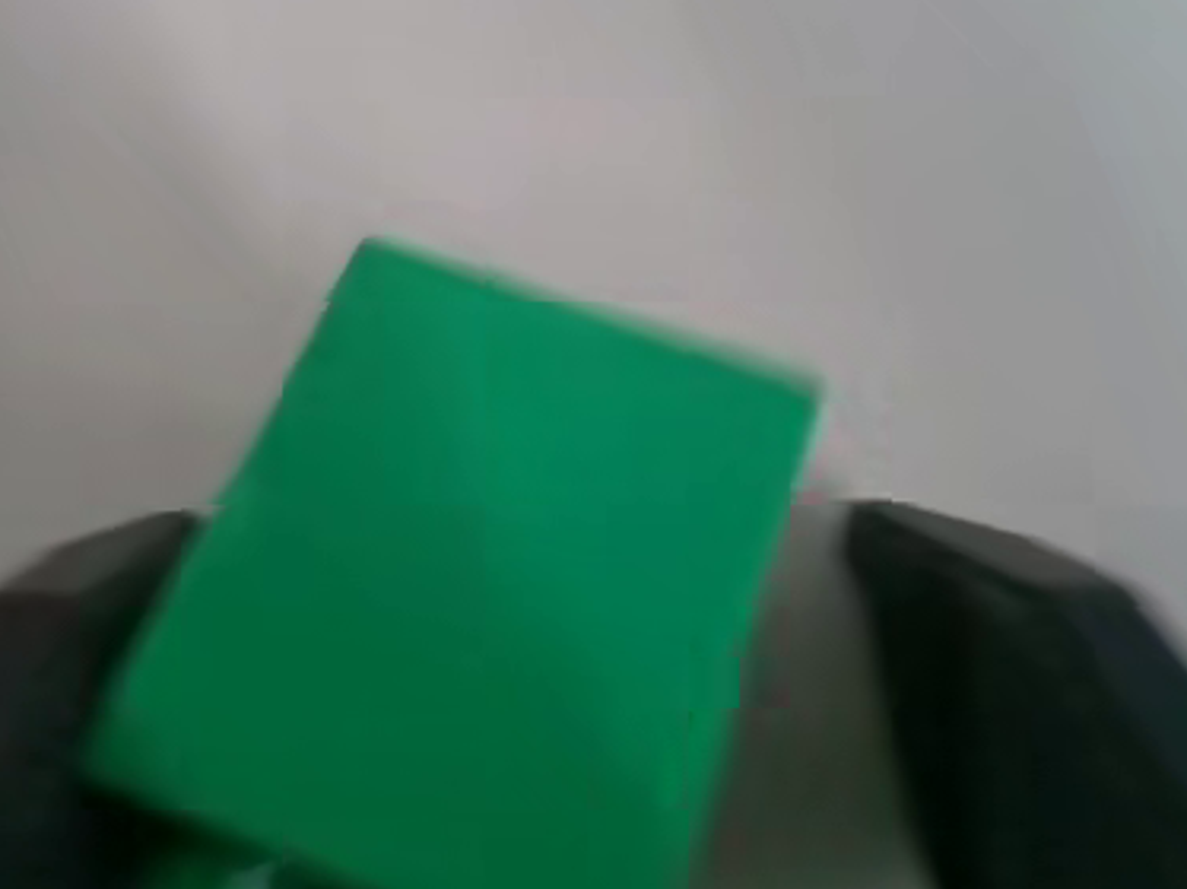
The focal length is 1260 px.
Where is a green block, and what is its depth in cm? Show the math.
Location: (487, 614)
Endpoints: (186, 553), (725, 749)
Span in pixels = sqrt((725 - 186)**2 + (749 - 553)**2) = 574 px
Physical span ~ 3.5 cm
Distance from the camera = focal length * physical span / span in pixels = 1260 * 3.5 / 574 = 7.7 cm
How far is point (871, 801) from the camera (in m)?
0.092
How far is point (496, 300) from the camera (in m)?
0.090
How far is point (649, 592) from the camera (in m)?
0.078
